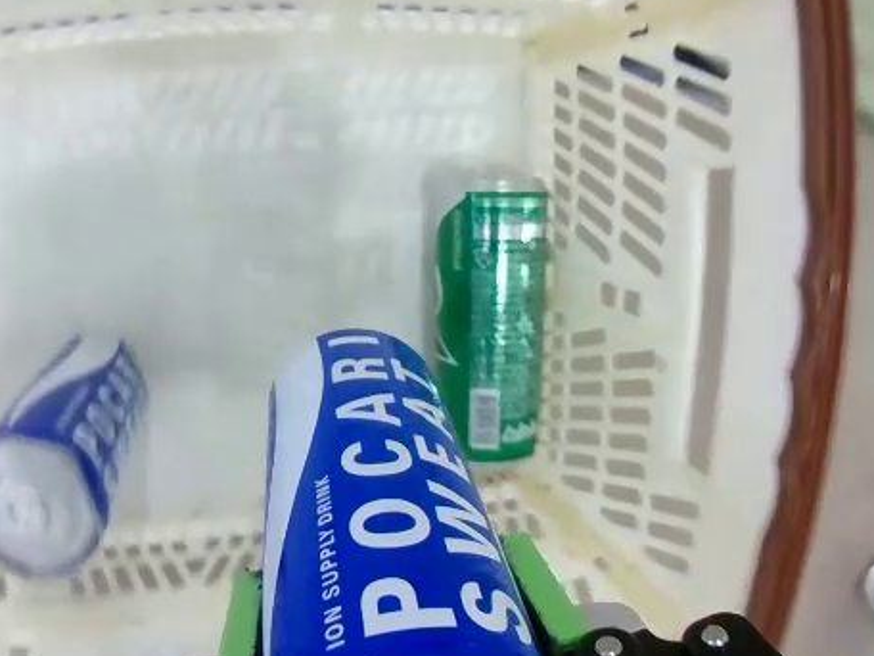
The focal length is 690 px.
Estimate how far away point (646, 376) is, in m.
0.25
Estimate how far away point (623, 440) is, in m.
0.27
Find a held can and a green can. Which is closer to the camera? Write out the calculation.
Held can: at (384, 539), depth ≈ 11.5 cm
Green can: at (495, 323), depth ≈ 31.0 cm
Comparison: 11.5 < 31.0
Closer to the camera: held can
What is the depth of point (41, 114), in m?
0.29
